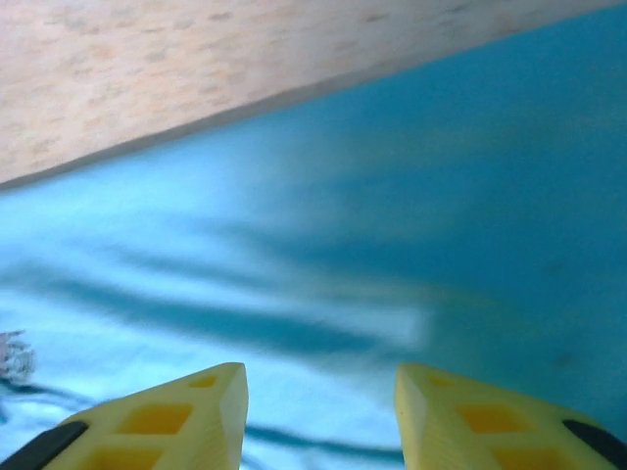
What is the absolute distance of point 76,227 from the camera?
164 mm

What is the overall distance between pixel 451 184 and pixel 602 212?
0.097 feet

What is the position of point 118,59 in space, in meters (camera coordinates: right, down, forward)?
(-0.066, -0.060, 0.127)

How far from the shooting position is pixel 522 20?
7.3 centimetres

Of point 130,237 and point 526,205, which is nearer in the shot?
point 526,205

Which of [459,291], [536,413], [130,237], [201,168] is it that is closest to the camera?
[536,413]

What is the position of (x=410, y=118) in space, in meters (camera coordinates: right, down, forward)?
(0.022, -0.027, 0.087)

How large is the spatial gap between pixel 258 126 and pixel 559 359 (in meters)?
0.10

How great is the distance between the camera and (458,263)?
0.299 feet

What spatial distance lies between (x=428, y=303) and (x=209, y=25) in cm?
9.6

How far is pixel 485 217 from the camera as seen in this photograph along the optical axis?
0.09 m

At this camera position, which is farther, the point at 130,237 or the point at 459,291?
the point at 130,237

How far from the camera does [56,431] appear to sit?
0.06 metres

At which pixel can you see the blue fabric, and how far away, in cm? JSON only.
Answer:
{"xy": [372, 225], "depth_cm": 9.9}

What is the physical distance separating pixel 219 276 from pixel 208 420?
0.07 metres

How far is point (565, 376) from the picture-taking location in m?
0.09

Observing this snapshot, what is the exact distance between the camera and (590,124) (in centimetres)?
7.2

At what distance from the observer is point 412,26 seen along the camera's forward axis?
0.270 ft
